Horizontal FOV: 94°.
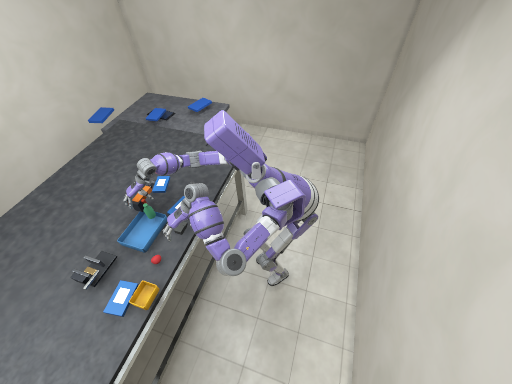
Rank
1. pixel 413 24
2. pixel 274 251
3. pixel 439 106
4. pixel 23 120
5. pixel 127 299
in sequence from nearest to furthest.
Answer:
pixel 127 299 → pixel 439 106 → pixel 274 251 → pixel 413 24 → pixel 23 120

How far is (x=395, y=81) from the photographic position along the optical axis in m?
2.15

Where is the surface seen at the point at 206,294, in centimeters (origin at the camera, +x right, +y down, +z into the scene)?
(-38.4, 79.5, 186.7)

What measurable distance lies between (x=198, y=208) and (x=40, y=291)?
942 millimetres

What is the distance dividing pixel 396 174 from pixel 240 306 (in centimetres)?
142.6

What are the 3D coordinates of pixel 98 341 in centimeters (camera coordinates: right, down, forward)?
(-64.1, 60.9, 98.1)

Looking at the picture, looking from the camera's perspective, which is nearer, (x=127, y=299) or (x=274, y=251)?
(x=127, y=299)

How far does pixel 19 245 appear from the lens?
1.29m

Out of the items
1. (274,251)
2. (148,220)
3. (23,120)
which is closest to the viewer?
(148,220)

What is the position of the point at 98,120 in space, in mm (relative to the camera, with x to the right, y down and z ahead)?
(-1391, -632, 2127)

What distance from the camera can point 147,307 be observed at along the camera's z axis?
104.1 cm

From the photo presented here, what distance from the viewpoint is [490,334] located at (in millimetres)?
575

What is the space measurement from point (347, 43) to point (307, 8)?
1.603 ft

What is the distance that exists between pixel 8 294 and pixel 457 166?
1981 millimetres

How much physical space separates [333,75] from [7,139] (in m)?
3.06

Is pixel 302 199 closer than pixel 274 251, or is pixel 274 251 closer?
pixel 302 199

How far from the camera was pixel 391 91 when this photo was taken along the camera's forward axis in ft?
7.28

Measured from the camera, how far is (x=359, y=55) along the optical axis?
2.34 metres

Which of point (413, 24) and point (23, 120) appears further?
point (23, 120)

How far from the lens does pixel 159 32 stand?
2.80 metres

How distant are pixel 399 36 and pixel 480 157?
6.423ft

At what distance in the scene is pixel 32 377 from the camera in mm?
910

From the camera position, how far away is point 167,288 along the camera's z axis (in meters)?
1.14
